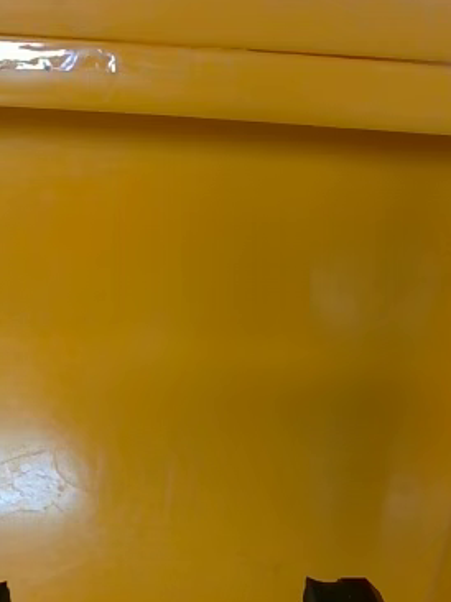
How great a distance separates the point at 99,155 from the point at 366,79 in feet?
0.309

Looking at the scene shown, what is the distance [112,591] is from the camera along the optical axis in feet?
0.903

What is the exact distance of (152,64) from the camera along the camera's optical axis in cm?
14.1

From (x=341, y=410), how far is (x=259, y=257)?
2.80 inches

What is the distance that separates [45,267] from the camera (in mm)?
219

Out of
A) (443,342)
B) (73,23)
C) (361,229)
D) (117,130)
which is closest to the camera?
(73,23)

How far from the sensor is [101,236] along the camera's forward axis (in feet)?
0.713

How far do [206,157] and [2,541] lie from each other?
17.6 cm

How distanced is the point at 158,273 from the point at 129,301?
0.015 metres

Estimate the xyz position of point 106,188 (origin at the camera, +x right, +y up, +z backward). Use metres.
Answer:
(-0.040, 0.037, -0.212)

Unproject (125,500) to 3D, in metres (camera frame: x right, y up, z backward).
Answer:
(-0.040, -0.081, -0.258)

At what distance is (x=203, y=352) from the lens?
9.37 inches

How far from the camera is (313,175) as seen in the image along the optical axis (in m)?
0.219

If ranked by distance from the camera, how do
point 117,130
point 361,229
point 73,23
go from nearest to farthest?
point 73,23
point 117,130
point 361,229

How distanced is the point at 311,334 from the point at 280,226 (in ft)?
0.142

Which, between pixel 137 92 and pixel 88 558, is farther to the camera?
pixel 88 558

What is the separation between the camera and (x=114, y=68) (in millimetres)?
140

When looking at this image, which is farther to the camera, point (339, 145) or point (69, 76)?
point (339, 145)

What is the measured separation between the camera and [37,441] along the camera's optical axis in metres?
0.244

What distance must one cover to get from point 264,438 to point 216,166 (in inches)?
4.23

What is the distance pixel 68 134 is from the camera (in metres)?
0.204

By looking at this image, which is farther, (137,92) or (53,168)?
(53,168)

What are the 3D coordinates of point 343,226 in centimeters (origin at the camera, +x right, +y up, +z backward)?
(4.0, 2.6, -22.7)
